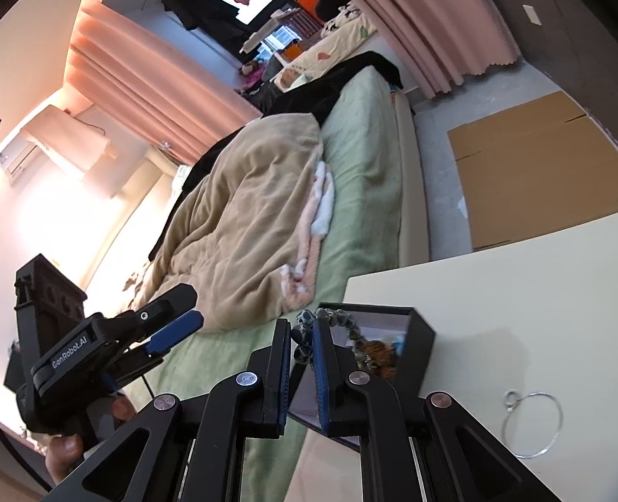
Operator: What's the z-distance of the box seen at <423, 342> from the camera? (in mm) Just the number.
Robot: 192
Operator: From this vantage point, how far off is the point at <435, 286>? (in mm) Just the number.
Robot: 243
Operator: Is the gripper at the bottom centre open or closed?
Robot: It is mostly closed, with a narrow gap between its fingers.
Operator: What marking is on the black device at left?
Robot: White lettering
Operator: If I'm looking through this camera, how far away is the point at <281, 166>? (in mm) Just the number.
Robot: 582
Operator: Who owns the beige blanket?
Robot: Can't tell from the photo
